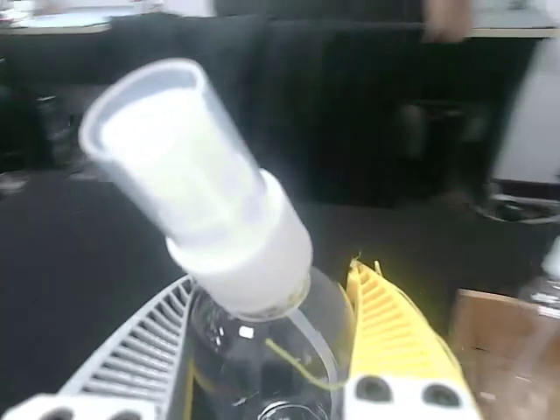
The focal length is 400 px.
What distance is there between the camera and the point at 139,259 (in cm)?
39.9

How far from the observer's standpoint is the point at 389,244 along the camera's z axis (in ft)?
1.30

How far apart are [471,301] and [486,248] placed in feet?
0.38

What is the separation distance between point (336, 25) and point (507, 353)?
1.431 feet

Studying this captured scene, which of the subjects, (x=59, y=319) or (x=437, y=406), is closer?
(x=437, y=406)

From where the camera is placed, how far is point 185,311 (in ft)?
0.34

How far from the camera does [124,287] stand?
0.37m

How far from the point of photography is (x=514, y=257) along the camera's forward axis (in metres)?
0.38

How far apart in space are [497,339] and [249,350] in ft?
0.88

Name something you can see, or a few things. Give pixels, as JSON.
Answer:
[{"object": "capped bottle", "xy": [255, 368]}]

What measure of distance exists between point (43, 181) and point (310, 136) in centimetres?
38.4

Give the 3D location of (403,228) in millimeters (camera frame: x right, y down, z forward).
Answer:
(140, 25, 416)

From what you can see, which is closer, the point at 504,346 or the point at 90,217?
the point at 504,346

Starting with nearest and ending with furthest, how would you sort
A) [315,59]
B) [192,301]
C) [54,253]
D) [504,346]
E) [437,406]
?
[437,406], [192,301], [504,346], [54,253], [315,59]

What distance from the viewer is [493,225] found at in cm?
41.3

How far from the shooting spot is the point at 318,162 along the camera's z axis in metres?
0.64

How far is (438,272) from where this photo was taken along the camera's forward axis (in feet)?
1.19

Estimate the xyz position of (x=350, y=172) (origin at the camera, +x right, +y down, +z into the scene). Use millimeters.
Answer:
(134, -54, 660)
